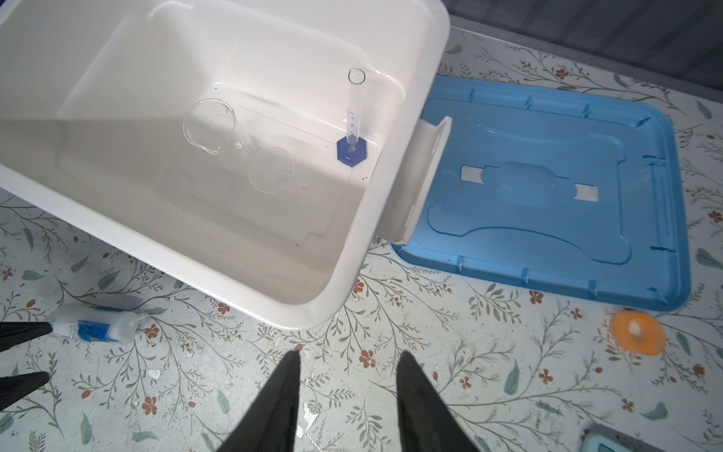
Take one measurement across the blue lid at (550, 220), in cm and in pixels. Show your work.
Actual size ~ 24.7 cm
Opposite edges: (538, 290), (572, 92)
Size in the image = sqrt((572 - 538)**2 + (290 - 92)**2) = 201 px
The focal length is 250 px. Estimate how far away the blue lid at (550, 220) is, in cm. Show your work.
Distance from the camera = focal length * actual size / size in the image = 250 * 24.7 / 201 = 30.7 cm
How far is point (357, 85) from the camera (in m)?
0.217
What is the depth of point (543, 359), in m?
0.280
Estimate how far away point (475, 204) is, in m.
0.316
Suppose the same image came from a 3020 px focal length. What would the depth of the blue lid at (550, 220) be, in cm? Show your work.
Distance from the camera = focal length * actual size / size in the image = 3020 * 24.7 / 201 = 371.1 cm
